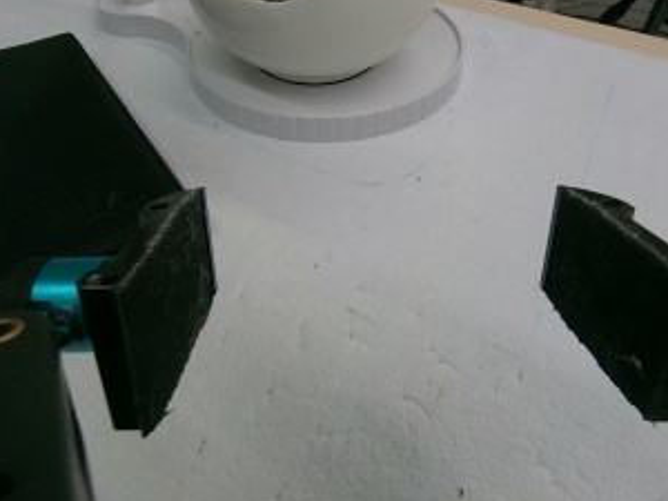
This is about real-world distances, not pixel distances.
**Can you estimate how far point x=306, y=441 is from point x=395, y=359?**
approx. 0.042 m

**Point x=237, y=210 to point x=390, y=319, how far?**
approx. 0.088 m

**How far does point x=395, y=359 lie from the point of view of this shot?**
approx. 0.174 m

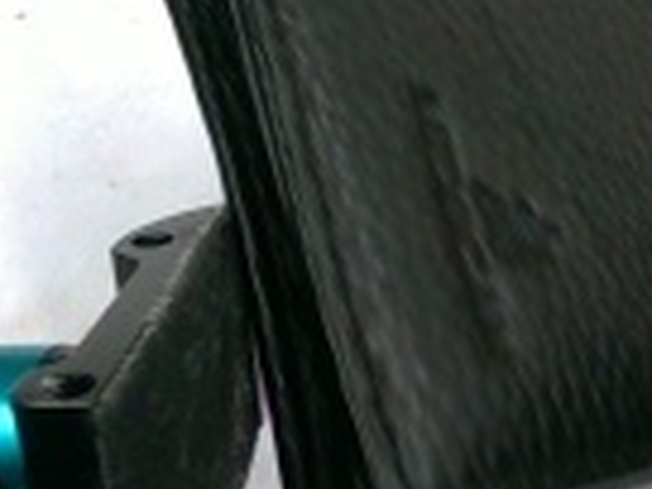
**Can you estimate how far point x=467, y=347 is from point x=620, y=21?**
approx. 0.057 m

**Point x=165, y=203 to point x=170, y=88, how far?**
approx. 0.031 m

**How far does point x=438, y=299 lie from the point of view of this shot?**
approx. 0.103 m

